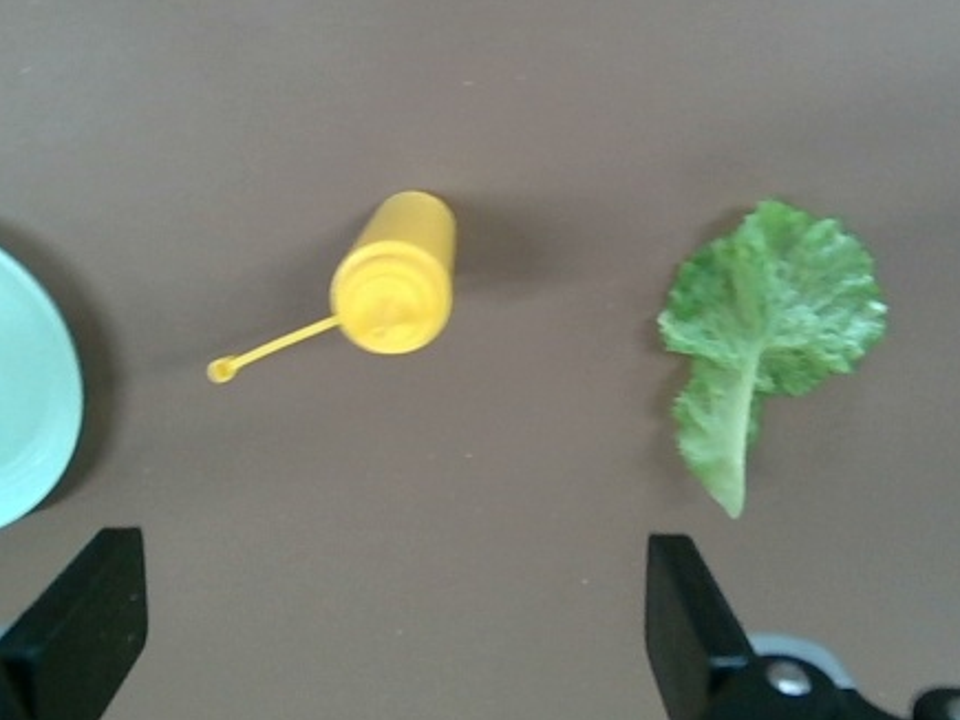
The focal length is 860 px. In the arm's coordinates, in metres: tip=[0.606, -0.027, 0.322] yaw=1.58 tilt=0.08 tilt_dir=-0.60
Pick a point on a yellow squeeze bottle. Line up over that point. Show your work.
Yellow squeeze bottle: at (393, 292)
Where the gripper would land: (451, 304)
Offset right in the image ≈ -0.022 m
Offset up in the image ≈ 0.008 m
Image right, in the arm's axes = (cos(yaw), sin(yaw)) = (cos(1.58), sin(1.58)) = (-0.009, 1.000)
Image up, in the arm's axes = (-sin(yaw), cos(yaw)) = (-1.000, -0.009)
Move = offset right × image right + offset up × image up = -0.022 × (-0.009, 1.000) + 0.008 × (-1.000, -0.009) = (-0.008, -0.022) m
Goal = tip + move = (0.606, -0.027) + (-0.008, -0.022) = (0.598, -0.049) m
Length of the move = √((-0.008)² + (-0.022)²) = 0.023 m
Lined up already (within 0.02 m)? 0.023 ≥ 0.02, so no
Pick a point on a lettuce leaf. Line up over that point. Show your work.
Lettuce leaf: at (775, 310)
Where the gripper would land: (451, 304)
Offset right in the image ≈ 0.172 m
Offset up in the image ≈ -0.037 m
Image right, in the arm's axes = (cos(yaw), sin(yaw)) = (cos(1.58), sin(1.58)) = (-0.009, 1.000)
Image up, in the arm's axes = (-sin(yaw), cos(yaw)) = (-1.000, -0.009)
Move = offset right × image right + offset up × image up = 0.172 × (-0.009, 1.000) + (-0.037) × (-1.000, -0.009) = (0.035, 0.172) m
Goal = tip + move = (0.606, -0.027) + (0.035, 0.172) = (0.641, 0.145) m
Length of the move = √(0.035² + 0.172²) = 0.176 m
Lined up already (within 0.02 m)? 0.176 ≥ 0.02, so no
